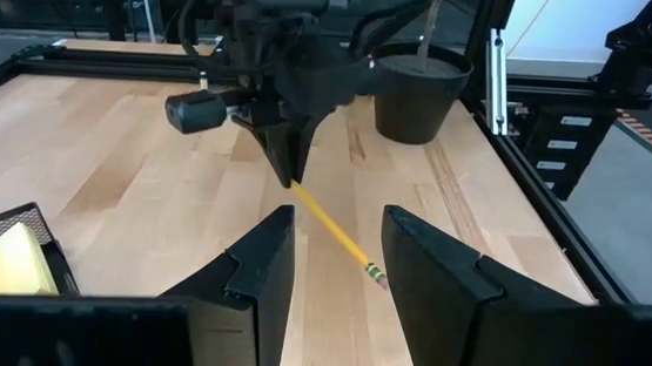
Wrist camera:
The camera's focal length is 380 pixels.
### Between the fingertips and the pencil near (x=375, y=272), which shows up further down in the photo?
the pencil near (x=375, y=272)

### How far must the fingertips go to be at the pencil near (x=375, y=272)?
22.2 centimetres

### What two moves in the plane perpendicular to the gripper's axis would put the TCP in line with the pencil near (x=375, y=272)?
right 5.4 centimetres and down 13.9 centimetres

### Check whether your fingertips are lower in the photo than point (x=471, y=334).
no

